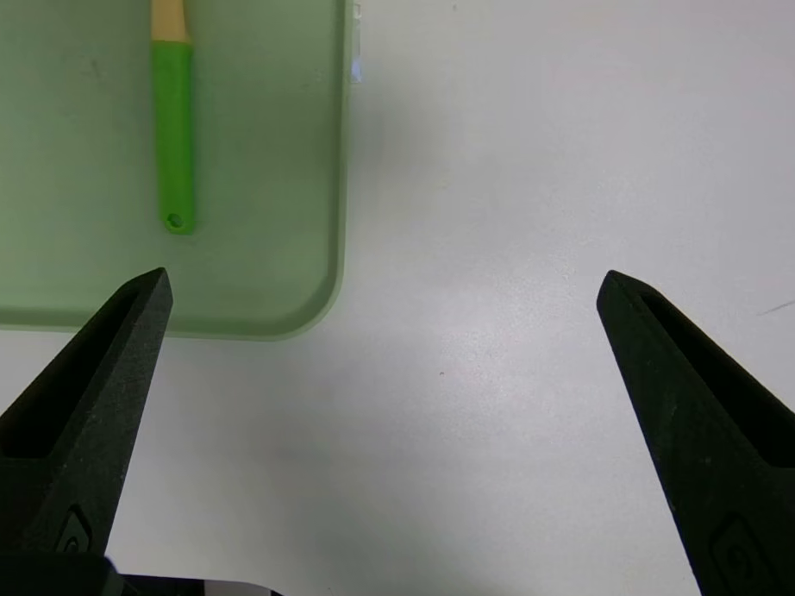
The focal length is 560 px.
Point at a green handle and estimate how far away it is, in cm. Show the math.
Location: (171, 53)
Edges: (171, 41), (174, 233)
Size in pixels = √((174 − 171)² + (233 − 41)²) = 192 px
Real size ≈ 7.6 cm
Depth = focal length × real size / size in pixels = 560 × 7.6 / 192 = 22.2 cm
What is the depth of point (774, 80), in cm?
22.6
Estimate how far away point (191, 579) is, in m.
0.301
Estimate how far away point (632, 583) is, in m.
0.287
